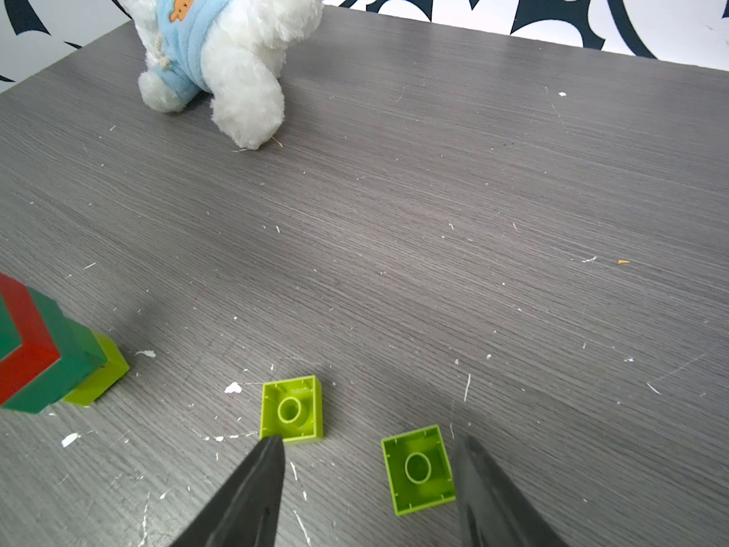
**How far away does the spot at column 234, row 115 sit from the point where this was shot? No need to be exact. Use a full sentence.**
The camera sees the spot at column 234, row 115 at a depth of 29 centimeters.

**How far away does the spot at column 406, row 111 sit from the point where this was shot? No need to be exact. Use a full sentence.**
The camera sees the spot at column 406, row 111 at a depth of 35 centimeters.

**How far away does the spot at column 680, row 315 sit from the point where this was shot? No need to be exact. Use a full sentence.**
The camera sees the spot at column 680, row 315 at a depth of 20 centimeters.

